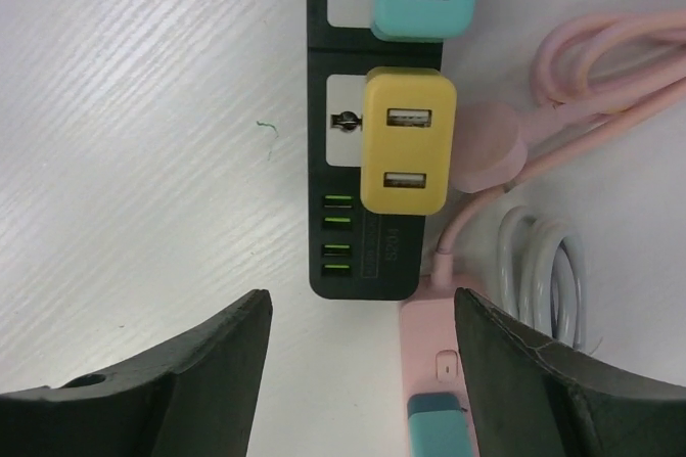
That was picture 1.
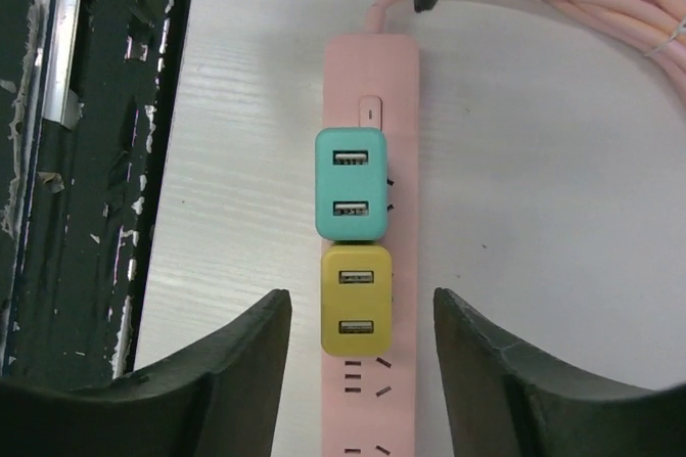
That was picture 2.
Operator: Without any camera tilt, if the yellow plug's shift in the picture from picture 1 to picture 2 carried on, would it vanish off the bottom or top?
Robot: Bottom
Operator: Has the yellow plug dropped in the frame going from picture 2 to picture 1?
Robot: No
